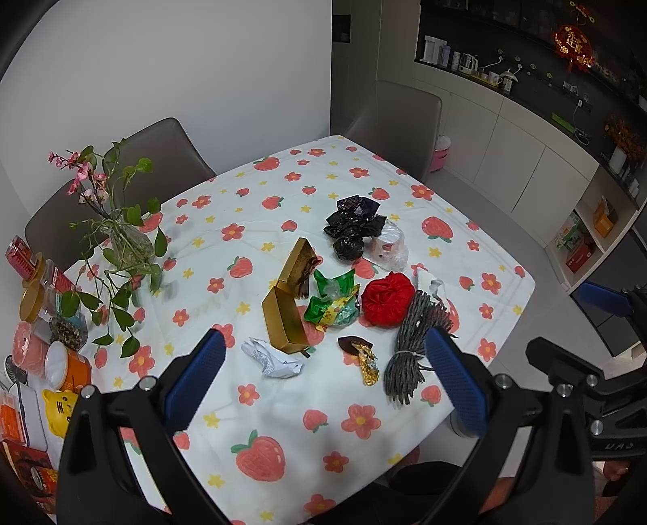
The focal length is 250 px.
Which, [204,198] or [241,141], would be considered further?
[241,141]

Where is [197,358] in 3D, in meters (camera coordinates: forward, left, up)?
(0.086, 0.052, -0.039)

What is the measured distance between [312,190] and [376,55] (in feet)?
7.568

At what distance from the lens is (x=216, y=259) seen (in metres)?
0.469

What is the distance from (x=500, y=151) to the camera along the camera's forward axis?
1.453m

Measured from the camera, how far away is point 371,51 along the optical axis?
71.11 inches

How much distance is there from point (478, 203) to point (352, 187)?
1673 mm

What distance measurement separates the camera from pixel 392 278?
0.372 metres

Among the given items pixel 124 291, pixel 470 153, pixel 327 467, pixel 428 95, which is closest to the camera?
pixel 327 467

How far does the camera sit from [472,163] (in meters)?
1.724

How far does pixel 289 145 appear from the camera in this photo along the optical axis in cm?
129.2

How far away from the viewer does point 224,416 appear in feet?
0.963

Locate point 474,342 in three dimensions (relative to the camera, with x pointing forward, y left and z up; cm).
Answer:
(36.4, -26.5, -14.3)

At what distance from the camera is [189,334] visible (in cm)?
37.1

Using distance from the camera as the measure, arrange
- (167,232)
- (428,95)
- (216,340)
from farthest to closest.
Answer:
(428,95), (167,232), (216,340)

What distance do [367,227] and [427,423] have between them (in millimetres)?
344

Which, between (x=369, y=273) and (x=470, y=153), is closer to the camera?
(x=369, y=273)

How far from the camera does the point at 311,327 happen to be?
0.390 metres

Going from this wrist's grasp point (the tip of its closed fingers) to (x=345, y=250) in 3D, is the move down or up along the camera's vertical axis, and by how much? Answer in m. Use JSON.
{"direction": "up", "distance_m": 0.055}

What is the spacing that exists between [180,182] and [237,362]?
87.9 centimetres

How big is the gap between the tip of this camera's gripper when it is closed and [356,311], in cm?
24.4

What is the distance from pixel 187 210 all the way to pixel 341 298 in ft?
1.546

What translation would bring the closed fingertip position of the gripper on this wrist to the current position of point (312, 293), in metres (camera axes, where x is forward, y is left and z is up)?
(0.296, 0.021, -0.020)

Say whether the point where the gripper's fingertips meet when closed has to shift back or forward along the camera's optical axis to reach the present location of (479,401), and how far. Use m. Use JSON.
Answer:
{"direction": "back", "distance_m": 0.070}

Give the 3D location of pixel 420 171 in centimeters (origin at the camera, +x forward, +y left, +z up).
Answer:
(103.7, -44.4, 42.1)

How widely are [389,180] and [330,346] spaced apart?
472 millimetres

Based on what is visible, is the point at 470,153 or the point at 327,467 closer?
the point at 327,467
